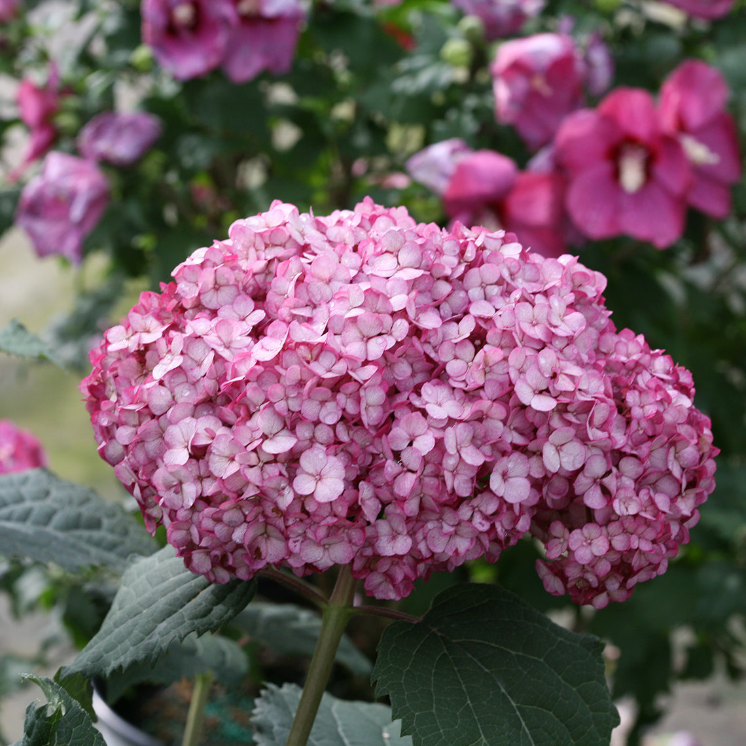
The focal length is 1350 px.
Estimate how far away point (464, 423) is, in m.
0.35
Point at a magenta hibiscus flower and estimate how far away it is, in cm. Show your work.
Pixel: (624, 170)
Endpoints: (597, 107), (659, 248)
Apparent size = sqrt((659 - 597)**2 + (248 - 107)**2) = 154 px
Real size ~ 7.0 cm
Depth = focal length * real size / apparent size = 1350 * 7.0 / 154 = 61.4 cm
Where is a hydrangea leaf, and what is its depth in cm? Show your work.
Pixel: (158, 613)
Endpoints: (63, 670), (252, 580)
Apparent size = sqrt((252 - 63)**2 + (670 - 580)**2) = 209 px
Real size ~ 5.9 cm
Depth = focal length * real size / apparent size = 1350 * 5.9 / 209 = 38.1 cm
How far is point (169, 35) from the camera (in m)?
0.63
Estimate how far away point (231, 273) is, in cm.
36.7
